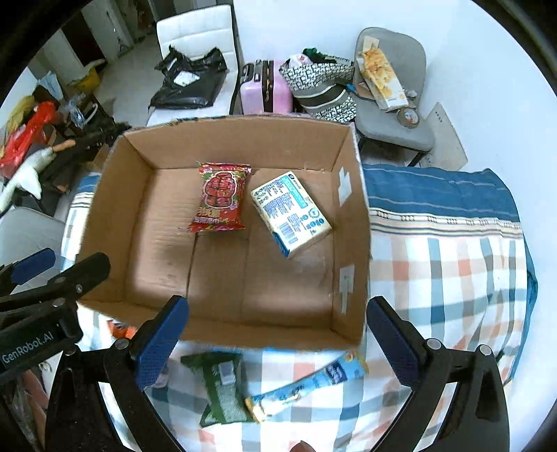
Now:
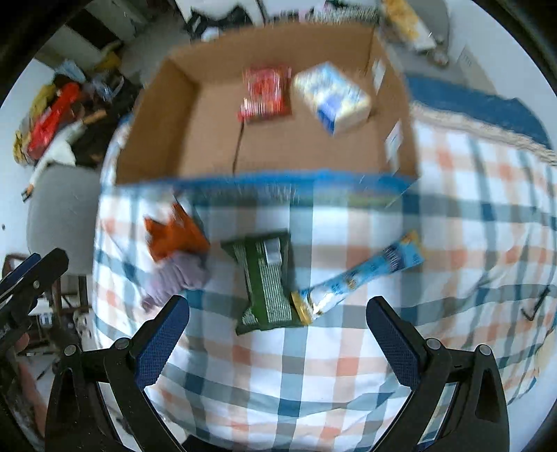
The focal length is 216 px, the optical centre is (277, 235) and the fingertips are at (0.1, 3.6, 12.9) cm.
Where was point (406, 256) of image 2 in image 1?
[348, 372]
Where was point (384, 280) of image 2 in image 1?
[327, 390]
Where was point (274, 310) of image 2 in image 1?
[231, 416]
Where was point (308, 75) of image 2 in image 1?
[267, 192]
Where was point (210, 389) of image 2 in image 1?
out of view
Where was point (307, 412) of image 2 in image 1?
out of view
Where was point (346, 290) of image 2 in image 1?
[292, 400]
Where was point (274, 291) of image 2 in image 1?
[230, 404]
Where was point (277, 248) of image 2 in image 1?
[231, 370]
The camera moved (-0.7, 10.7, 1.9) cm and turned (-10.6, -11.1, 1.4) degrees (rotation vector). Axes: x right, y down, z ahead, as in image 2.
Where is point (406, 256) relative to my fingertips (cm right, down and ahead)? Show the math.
Match in image 1: (348, 372)
Lens distortion: too large to triangulate
Depth by eye ≈ 21.4 cm
Right of the camera ≈ 14.8 cm
Down from the camera ≈ 2.4 cm
Offset = (right, down, depth) − fingertips = (14.8, 2.4, 21.4) − (0.1, 3.6, 12.9) = (14.7, -1.2, 8.5) cm
Between the fingers? no
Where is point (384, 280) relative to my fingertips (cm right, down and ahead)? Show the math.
Match in image 1: (327, 390)
Lens distortion: too large to triangulate
Depth by eye ≈ 22.2 cm
Right of the camera ≈ 12.3 cm
Down from the camera ≈ 5.2 cm
Offset = (right, down, depth) − fingertips = (12.3, 5.2, 22.2) − (0.1, 3.6, 12.9) = (12.2, 1.6, 9.3) cm
Between the fingers? no
